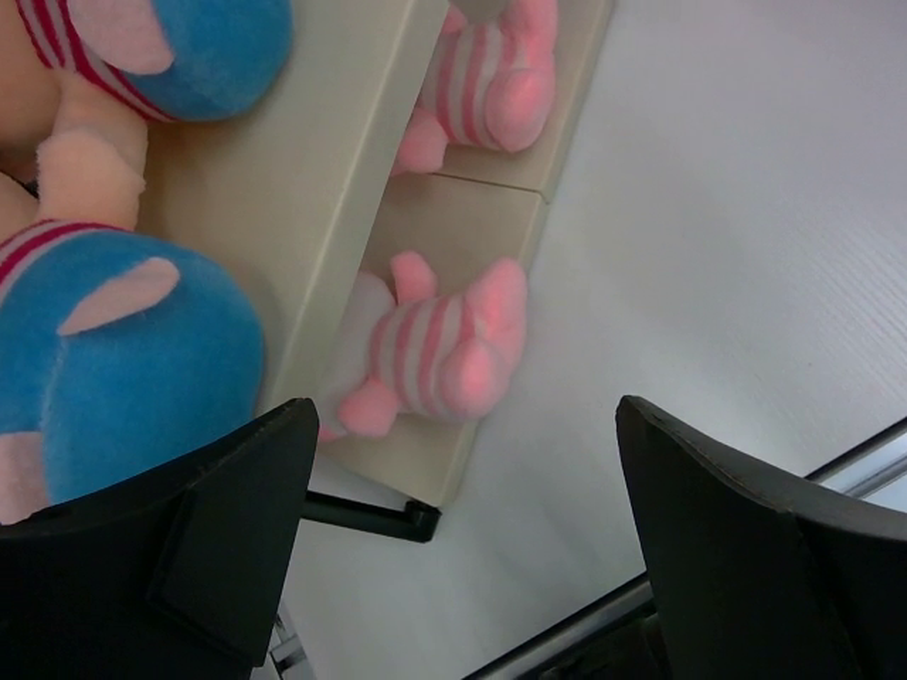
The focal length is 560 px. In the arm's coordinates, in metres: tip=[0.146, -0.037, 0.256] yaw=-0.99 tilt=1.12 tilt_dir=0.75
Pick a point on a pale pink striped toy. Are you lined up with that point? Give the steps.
Pale pink striped toy: pixel (420, 353)
Where the gripper would land if lowered straight down: (588, 442)
Gap right in the image ≈ -0.081 m
Gap up in the image ≈ 0.048 m
Image right, in the arm's axes = (cos(yaw), sin(yaw)) = (cos(-0.99), sin(-0.99)) = (0.549, -0.836)
Image up, in the arm's axes = (-sin(yaw), cos(yaw)) = (0.836, 0.549)
Move = gap right × image right + gap up × image up = -0.081 × (0.549, -0.836) + 0.048 × (0.836, 0.549) = (-0.004, 0.094) m
Target = tip + move = (0.146, -0.037) + (-0.004, 0.094) = (0.142, 0.057) m
Length of the move = √((-0.004)² + 0.094²) = 0.094 m
Lined up (within 0.02 m)? 0.094 ≥ 0.02, so no
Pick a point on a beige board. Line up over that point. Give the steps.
Beige board: pixel (464, 223)
Where the gripper would land if lowered straight down: (588, 442)
Gap right in the image ≈ -0.077 m
Gap up in the image ≈ 0.157 m
Image right, in the arm's axes = (cos(yaw), sin(yaw)) = (cos(-0.99), sin(-0.99)) = (0.549, -0.836)
Image up, in the arm's axes = (-sin(yaw), cos(yaw)) = (0.836, 0.549)
Move = gap right × image right + gap up × image up = -0.077 × (0.549, -0.836) + 0.157 × (0.836, 0.549) = (0.089, 0.151) m
Target = tip + move = (0.146, -0.037) + (0.089, 0.151) = (0.235, 0.114) m
Length of the move = √(0.089² + 0.151²) = 0.175 m
Lined up to begin with (within 0.02 m)? 0.175 ≥ 0.02, so no
